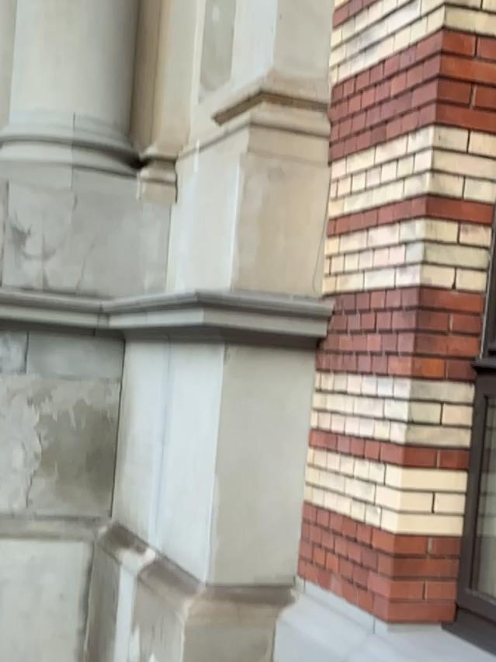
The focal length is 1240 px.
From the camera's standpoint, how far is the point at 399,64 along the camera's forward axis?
13.6 feet

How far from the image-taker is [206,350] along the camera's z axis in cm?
470

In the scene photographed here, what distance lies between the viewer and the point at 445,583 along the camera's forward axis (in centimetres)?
383

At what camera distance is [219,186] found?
193 inches

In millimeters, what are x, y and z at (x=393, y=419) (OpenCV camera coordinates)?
(468, 284, 3963)

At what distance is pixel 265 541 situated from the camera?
465cm

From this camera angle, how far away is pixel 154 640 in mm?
4648

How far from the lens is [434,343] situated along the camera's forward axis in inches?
151

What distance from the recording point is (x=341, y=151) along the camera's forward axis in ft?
14.6

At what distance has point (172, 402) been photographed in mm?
4843
